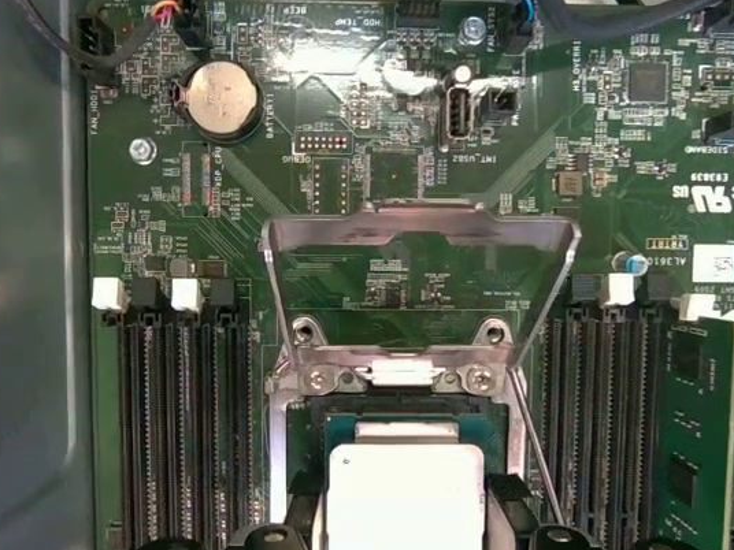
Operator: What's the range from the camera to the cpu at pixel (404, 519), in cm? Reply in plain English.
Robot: Maybe 14.1 centimetres.
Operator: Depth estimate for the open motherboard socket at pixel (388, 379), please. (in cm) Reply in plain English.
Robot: Roughly 15.5 centimetres.
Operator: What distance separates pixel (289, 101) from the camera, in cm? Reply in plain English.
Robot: Its depth is about 15.8 centimetres.
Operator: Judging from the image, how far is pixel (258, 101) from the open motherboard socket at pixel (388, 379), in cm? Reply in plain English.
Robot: Roughly 8.7 centimetres.
